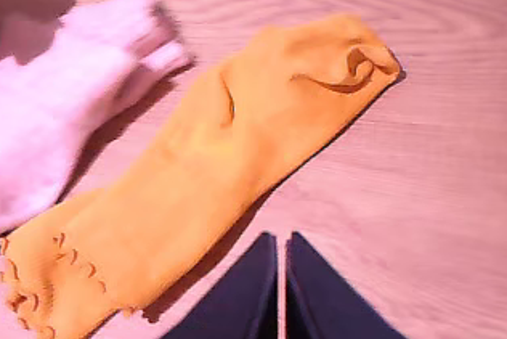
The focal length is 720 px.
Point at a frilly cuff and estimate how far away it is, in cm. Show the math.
Position in the image: (74, 298)
Edge pixels: (16, 314), (87, 259)
Apparent size = √((87 − 16)² + (314 − 259)²) = 90 px
Physical size ≈ 4.9 cm
Depth = focal length × physical size / apparent size = 720 × 4.9 / 90 = 39.2 cm
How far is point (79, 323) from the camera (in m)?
0.384
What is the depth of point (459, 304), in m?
0.376
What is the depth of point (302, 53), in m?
0.418
